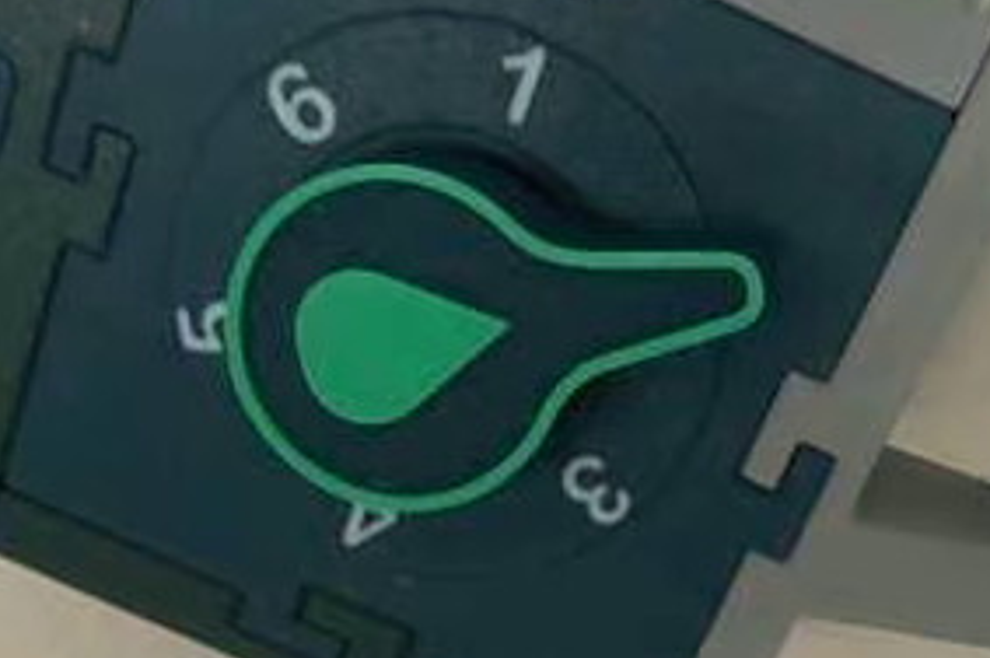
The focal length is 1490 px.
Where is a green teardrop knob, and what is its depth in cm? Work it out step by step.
Position in the image: (418, 344)
Edge pixels: (433, 514), (517, 217)
Apparent size = sqrt((517 - 433)^2 + (514 - 217)^2) = 309 px
True size ≈ 3.7 cm
Distance from the camera = focal length * true size / apparent size = 1490 * 3.7 / 309 = 17.8 cm
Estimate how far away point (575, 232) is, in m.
0.18
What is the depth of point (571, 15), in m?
0.18
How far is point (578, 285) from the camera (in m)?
0.18
